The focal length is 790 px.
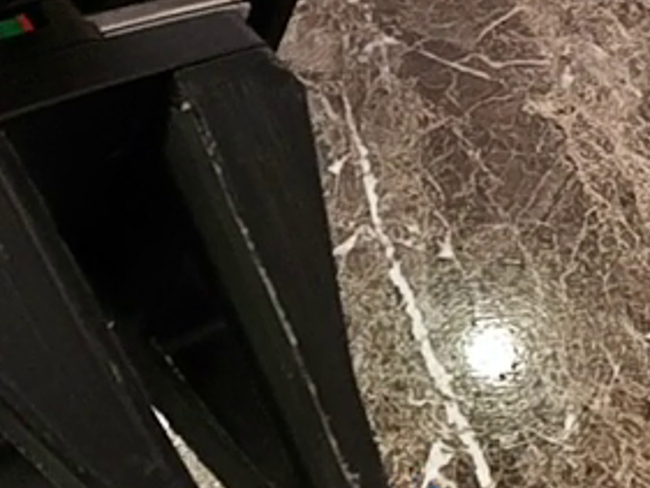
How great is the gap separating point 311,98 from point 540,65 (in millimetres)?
121

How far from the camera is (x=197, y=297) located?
11.3 cm

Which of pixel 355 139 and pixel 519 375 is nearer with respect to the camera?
pixel 519 375

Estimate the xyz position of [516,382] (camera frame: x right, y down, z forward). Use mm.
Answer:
(78, 55, 313)

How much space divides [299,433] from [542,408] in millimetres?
230

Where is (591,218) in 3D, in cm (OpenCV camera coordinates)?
(12.1, -1.3, 34.8)

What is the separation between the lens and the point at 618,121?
1.230 ft

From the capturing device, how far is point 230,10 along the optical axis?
0.406ft

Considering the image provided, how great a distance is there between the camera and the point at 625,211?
348 mm

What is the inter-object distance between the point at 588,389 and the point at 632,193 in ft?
0.331

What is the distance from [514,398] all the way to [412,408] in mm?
42

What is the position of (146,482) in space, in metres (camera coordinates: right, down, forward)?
(-0.020, 0.026, 0.083)

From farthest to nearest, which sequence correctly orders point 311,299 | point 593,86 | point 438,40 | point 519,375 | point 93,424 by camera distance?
point 438,40 > point 593,86 > point 519,375 > point 311,299 > point 93,424

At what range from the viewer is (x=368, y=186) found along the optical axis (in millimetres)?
376

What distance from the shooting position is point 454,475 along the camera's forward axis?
0.297 meters

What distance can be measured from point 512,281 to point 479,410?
0.061 meters

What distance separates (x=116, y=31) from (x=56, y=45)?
0.43 inches

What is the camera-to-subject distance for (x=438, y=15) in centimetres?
43.2

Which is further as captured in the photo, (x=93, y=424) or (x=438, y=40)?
(x=438, y=40)

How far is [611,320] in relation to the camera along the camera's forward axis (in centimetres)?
32.1

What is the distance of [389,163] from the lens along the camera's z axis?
0.382 metres

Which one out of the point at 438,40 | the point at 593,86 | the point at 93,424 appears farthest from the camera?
the point at 438,40

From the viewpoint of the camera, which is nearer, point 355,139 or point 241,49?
point 241,49
